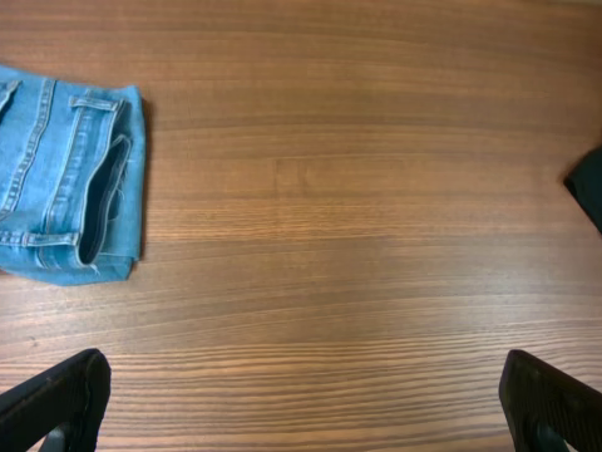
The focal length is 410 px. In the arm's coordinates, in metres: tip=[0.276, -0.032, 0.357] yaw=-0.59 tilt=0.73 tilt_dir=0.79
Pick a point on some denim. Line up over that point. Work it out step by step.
Denim: at (26, 139)
Where the gripper would land: (248, 341)
Gap right in the image ≈ -0.236 m
Gap up in the image ≈ 0.196 m
Image right, in the arm's axes = (cos(yaw), sin(yaw)) = (cos(-0.59), sin(-0.59)) = (0.831, -0.556)
Image up, in the arm's axes = (-sin(yaw), cos(yaw)) = (0.556, 0.831)
Move = gap right · image right + gap up · image up = -0.236 · (0.831, -0.556) + 0.196 · (0.556, 0.831) = (-0.087, 0.294) m
Goal = tip + move = (0.276, -0.032) + (-0.087, 0.294) = (0.189, 0.262) m
Distance to move = √((-0.087)² + 0.294²) = 0.307 m
Lined up to begin with (within 0.02 m)? 0.307 ≥ 0.02, so no
